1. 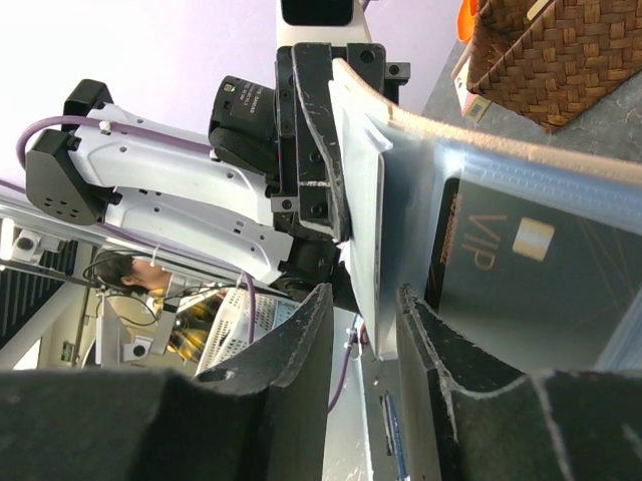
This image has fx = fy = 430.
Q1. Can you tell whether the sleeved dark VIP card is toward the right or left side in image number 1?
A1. right

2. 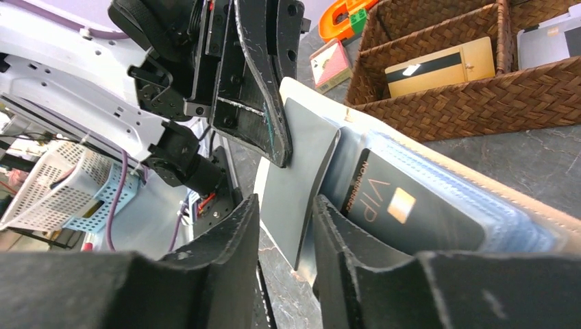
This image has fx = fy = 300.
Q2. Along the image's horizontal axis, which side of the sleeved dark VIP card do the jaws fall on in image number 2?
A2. left

